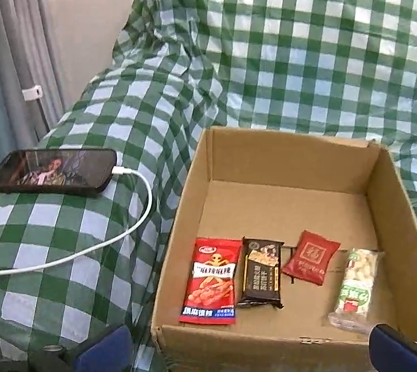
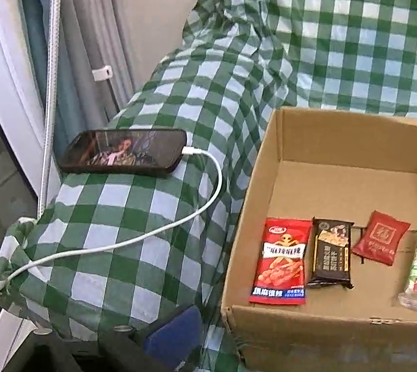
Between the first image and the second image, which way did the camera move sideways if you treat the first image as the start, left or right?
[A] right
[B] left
[B]
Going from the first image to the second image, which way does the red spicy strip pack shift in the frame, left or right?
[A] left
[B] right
[B]
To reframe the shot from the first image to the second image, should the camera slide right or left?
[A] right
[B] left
[B]
